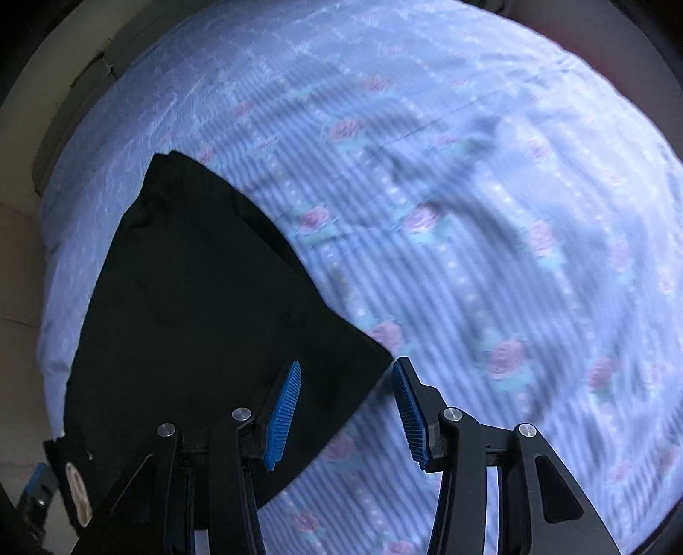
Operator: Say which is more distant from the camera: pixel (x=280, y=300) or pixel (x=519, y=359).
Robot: pixel (x=280, y=300)
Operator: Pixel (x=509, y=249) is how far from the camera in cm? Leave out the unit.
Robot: 10.8
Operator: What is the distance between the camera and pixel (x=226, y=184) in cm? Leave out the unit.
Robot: 16.7
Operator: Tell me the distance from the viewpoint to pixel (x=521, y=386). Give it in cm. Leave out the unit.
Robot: 9.5
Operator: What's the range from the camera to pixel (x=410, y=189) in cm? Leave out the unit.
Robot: 12.8
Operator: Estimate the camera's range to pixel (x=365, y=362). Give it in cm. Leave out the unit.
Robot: 11.6
